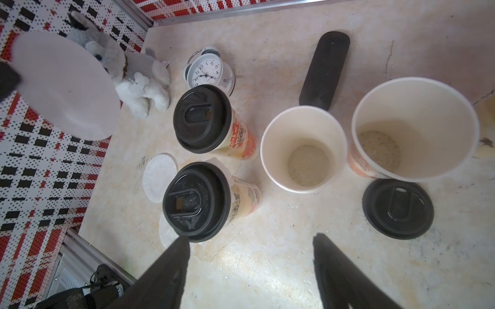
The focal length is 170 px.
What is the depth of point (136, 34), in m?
0.64
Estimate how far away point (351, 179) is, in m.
0.31
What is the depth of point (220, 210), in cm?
20.2
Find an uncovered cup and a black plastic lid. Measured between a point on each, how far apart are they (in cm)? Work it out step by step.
Uncovered cup: at (416, 110), depth ≈ 18.6 cm
Black plastic lid: at (196, 198), depth ≈ 20.6 cm
Difference across the image ≈ 25.9 cm
Depth difference = 20.6 - 18.6 = 2.0 cm
Straight-line distance = sqrt(difference across the image^2 + depth difference^2) = sqrt(25.9^2 + 2.0^2) = 26.0 cm
